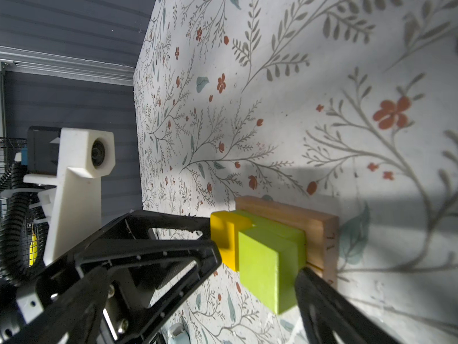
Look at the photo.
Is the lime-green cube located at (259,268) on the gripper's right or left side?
Right
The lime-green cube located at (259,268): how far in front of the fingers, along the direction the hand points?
About 0.006 meters
